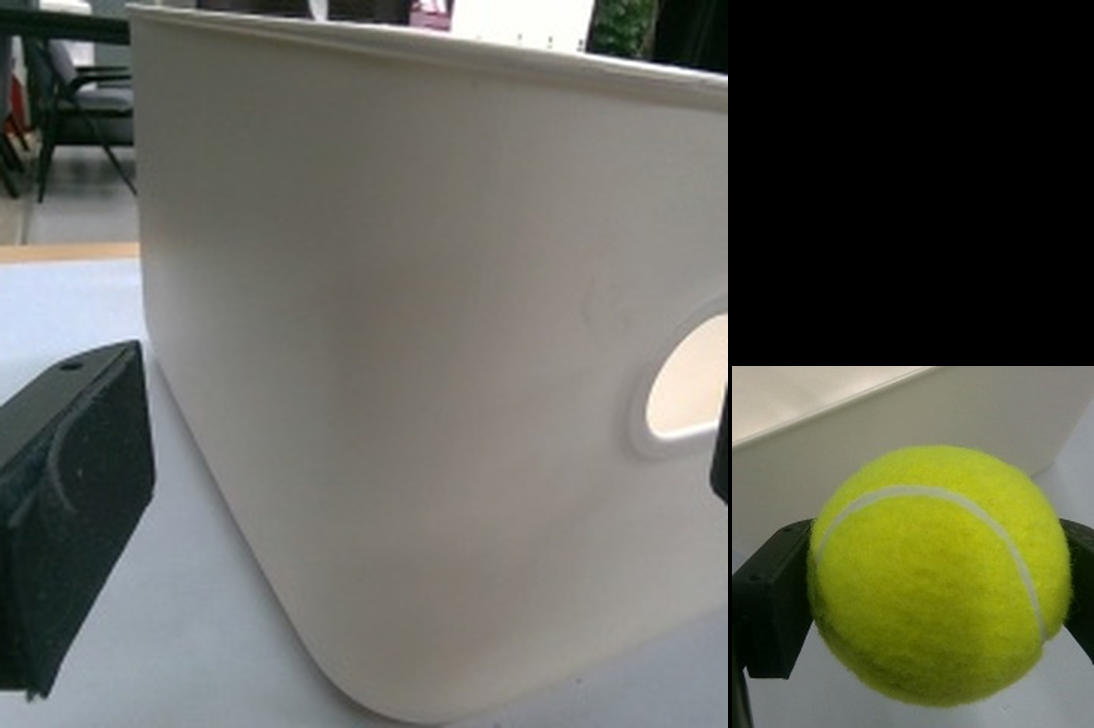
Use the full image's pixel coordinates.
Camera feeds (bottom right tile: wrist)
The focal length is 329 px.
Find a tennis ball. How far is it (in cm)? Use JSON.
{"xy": [939, 571], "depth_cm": 6.8}
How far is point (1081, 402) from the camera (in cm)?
18.8
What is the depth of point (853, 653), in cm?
7.6
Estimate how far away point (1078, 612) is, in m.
0.086
